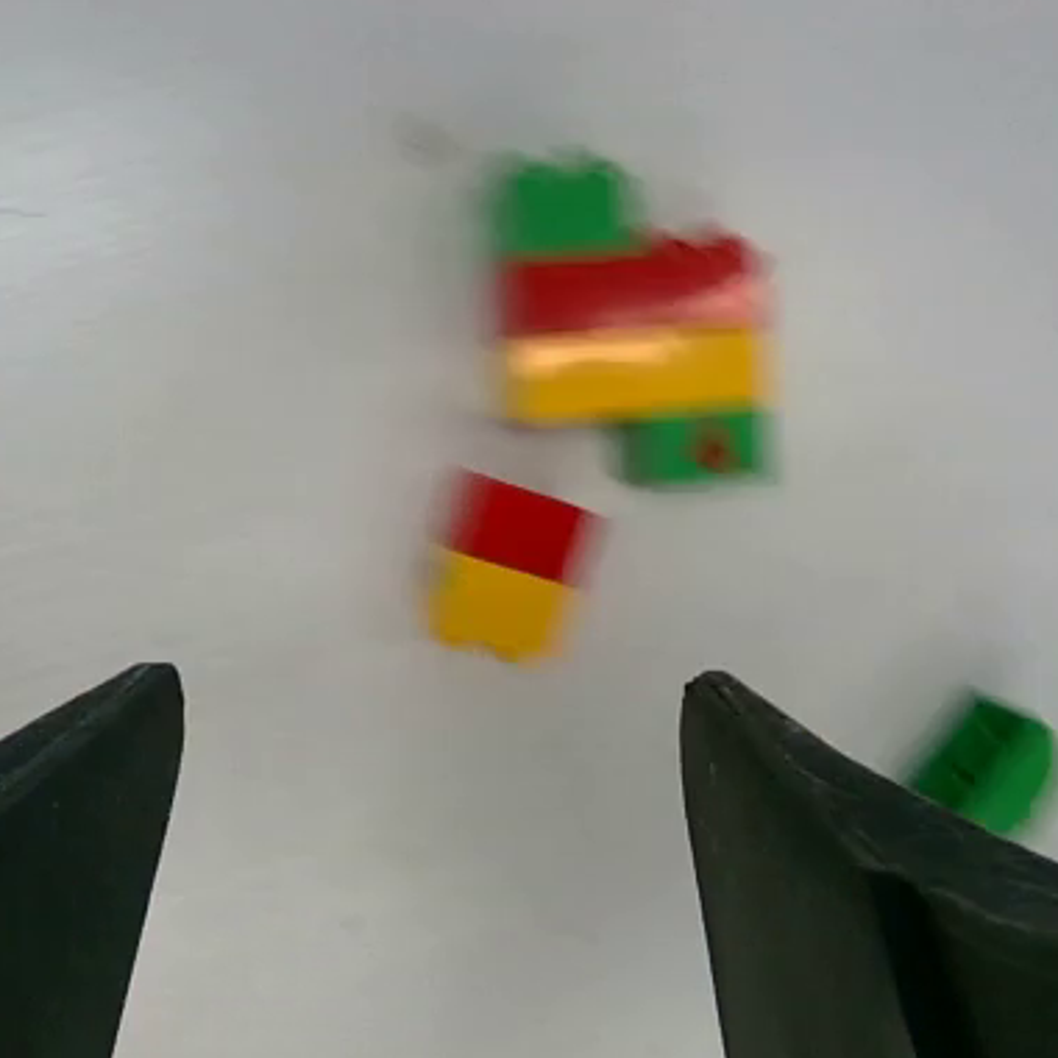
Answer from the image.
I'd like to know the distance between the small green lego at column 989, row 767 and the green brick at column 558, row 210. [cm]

Approx. 20.0cm.

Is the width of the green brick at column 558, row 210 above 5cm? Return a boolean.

False

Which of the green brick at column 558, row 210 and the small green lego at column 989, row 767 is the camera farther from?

The small green lego.

